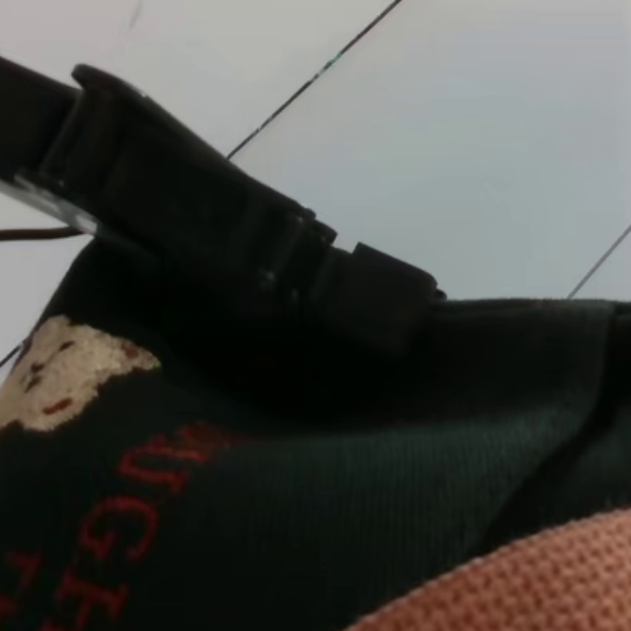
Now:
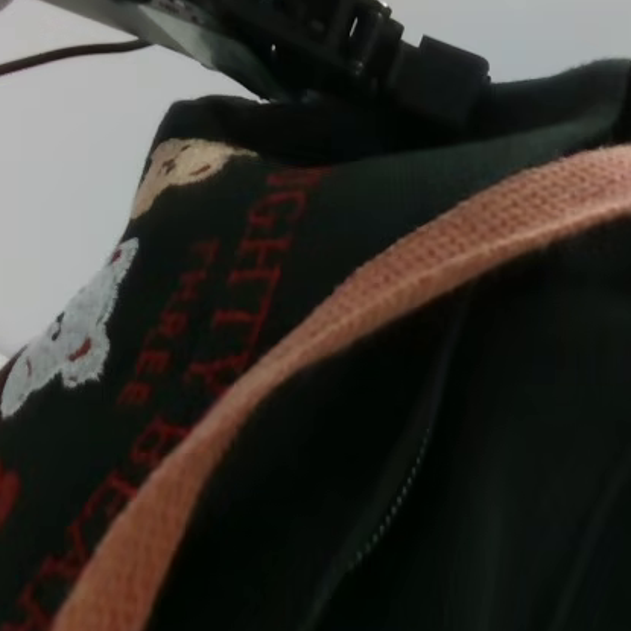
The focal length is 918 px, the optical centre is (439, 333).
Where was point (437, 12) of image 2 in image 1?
[345, 153]
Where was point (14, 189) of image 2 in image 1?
out of view
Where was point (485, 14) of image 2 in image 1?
[392, 159]
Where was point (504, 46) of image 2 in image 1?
[408, 191]
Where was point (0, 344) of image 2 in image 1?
out of view
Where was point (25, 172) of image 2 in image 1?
out of view
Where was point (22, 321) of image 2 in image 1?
out of view
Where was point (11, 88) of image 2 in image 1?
out of view
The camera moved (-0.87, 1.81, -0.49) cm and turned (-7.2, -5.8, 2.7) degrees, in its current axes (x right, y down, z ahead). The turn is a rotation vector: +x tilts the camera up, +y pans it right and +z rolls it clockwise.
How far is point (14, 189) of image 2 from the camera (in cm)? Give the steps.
Match in image 1: out of view, so can't triangulate
Depth ≈ 76.9 cm
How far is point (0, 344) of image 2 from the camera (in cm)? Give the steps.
Match in image 1: out of view, so can't triangulate
Depth ≈ 82.3 cm
